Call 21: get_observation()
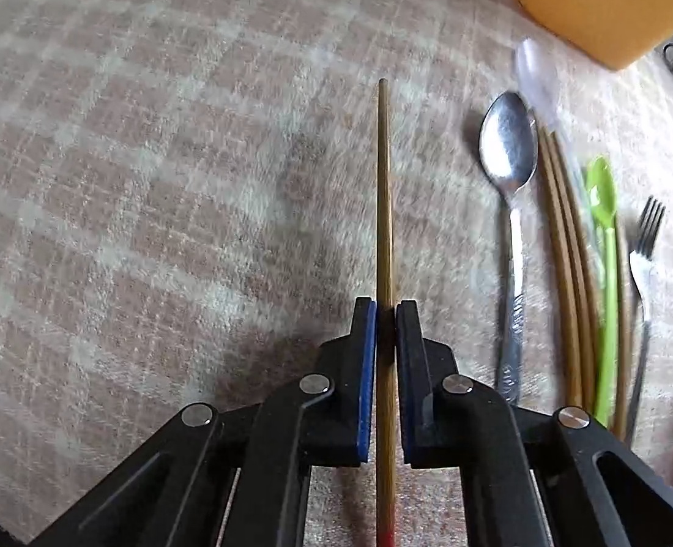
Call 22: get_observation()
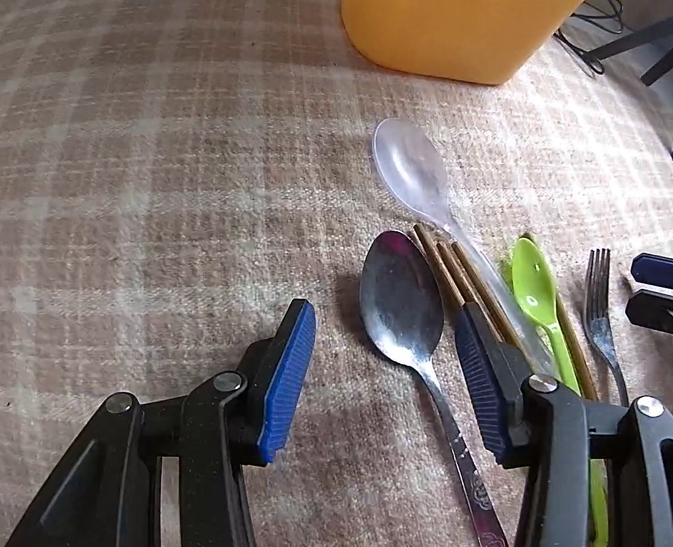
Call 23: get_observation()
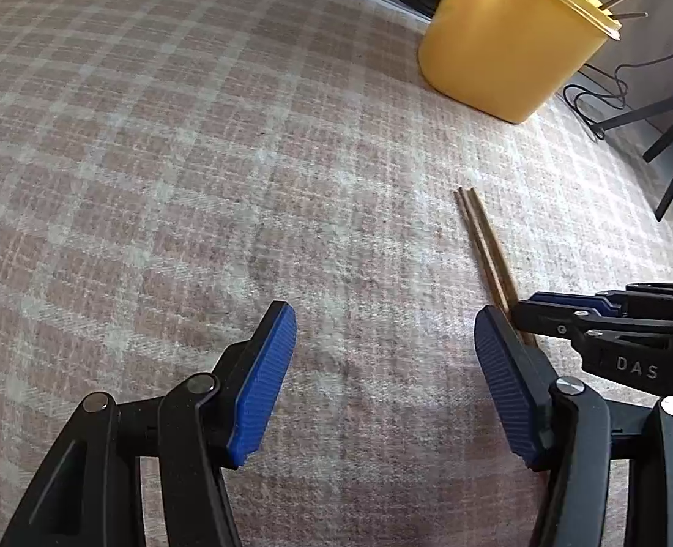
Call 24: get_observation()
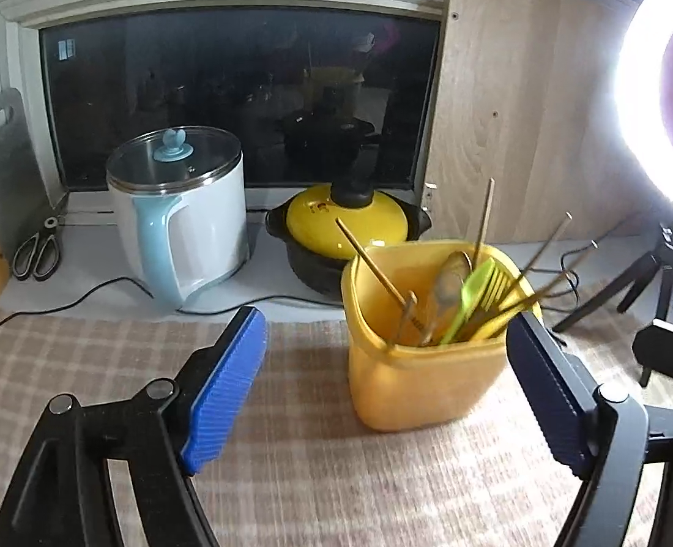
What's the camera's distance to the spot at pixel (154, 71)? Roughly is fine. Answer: 0.45 metres
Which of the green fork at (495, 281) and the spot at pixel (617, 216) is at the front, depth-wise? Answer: The green fork at (495, 281)
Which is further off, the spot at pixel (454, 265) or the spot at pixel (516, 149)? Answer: The spot at pixel (516, 149)
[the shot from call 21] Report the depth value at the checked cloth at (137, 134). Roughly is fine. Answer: 0.14 metres
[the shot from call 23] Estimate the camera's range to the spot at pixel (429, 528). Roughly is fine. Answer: 0.15 metres
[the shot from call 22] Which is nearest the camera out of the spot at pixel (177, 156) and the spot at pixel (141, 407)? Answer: The spot at pixel (141, 407)
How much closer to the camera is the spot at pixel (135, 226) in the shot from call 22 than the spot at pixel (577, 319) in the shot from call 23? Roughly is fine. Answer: 0.02 metres
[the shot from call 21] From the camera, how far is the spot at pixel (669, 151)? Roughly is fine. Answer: 0.21 metres
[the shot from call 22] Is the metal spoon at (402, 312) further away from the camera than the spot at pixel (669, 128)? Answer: Nope
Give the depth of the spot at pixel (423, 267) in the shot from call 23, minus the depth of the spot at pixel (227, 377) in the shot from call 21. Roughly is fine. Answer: 0.08 metres
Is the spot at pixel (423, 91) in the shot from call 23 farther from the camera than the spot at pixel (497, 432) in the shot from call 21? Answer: Yep
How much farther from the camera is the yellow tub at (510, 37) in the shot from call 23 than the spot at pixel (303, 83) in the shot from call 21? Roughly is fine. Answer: 0.07 metres
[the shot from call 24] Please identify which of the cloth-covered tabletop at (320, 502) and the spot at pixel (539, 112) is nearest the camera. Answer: The cloth-covered tabletop at (320, 502)
